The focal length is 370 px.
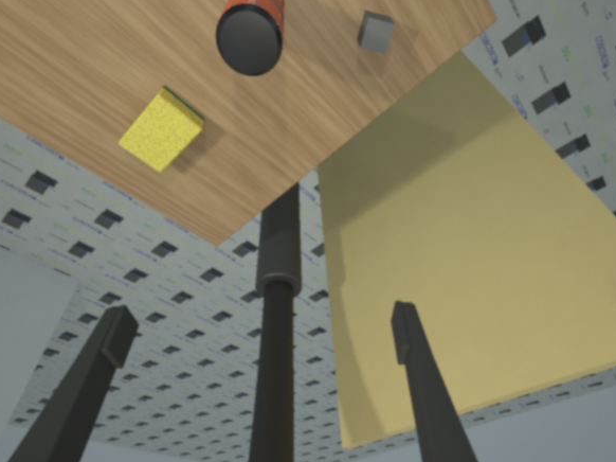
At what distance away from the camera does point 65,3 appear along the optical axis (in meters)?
0.40

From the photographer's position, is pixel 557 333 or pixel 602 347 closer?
pixel 602 347

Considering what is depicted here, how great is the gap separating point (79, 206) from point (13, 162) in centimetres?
28.5

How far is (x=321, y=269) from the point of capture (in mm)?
2073

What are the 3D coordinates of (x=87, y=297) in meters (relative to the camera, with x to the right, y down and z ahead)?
(-1.295, 0.395, 2.172)

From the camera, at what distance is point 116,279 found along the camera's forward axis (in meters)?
2.07

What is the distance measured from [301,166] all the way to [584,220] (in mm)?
432

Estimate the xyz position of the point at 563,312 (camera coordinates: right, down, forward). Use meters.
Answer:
(0.355, 0.113, 0.495)

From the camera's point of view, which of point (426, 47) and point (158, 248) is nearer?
point (426, 47)

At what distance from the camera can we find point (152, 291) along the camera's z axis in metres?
2.16

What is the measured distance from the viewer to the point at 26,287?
6.064ft

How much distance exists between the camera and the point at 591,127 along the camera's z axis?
1.51m

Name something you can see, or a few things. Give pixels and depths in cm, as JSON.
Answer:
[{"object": "block", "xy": [375, 32], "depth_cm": 39.3}, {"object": "can", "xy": [252, 24], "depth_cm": 29.0}, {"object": "sponge", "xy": [162, 129], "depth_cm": 46.0}]

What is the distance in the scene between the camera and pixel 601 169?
1.66 meters

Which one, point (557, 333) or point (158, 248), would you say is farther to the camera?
point (158, 248)

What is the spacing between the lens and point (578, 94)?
1418mm

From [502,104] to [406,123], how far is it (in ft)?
0.86

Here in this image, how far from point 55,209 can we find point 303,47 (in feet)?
5.69
